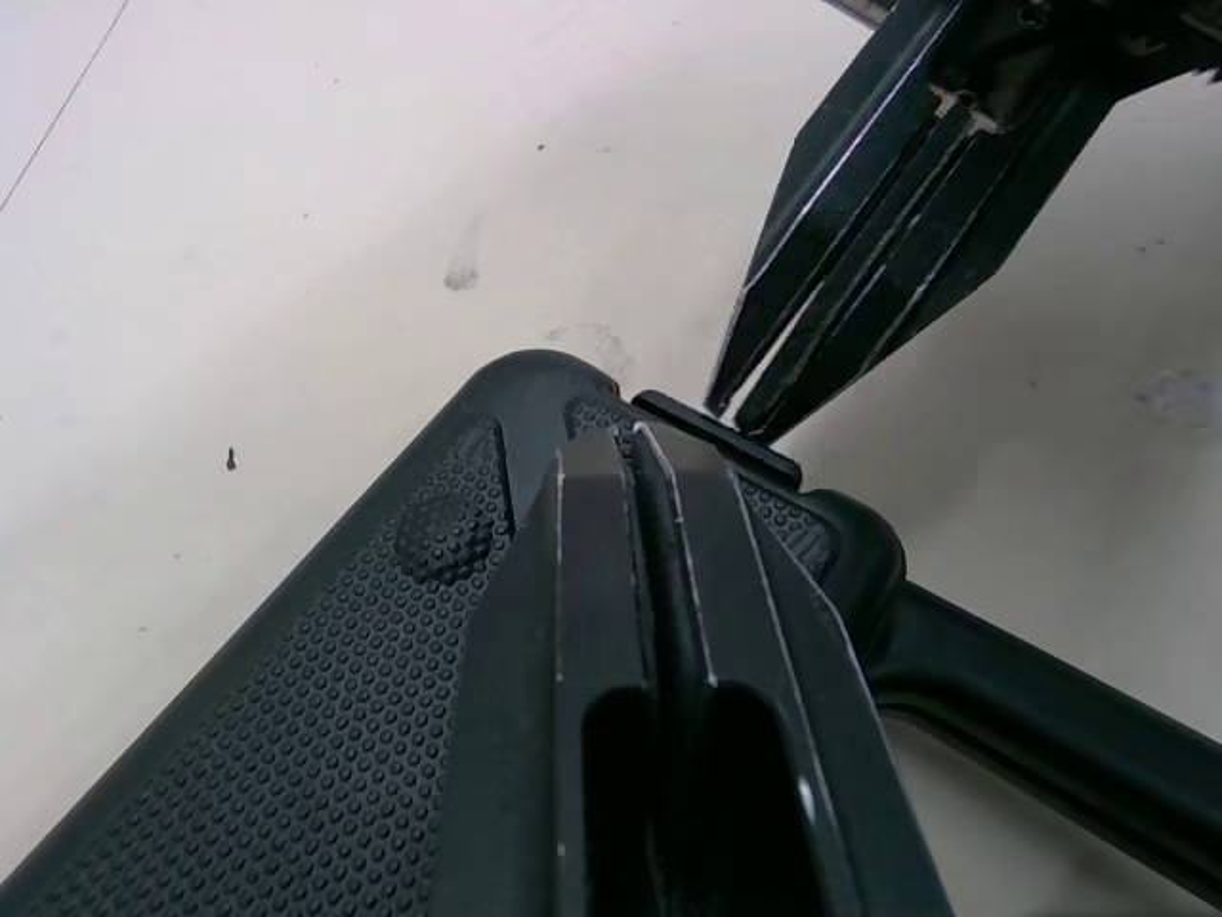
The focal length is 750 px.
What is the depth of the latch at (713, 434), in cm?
11.9
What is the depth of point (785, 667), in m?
0.059
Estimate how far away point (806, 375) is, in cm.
11.3
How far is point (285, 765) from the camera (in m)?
0.090
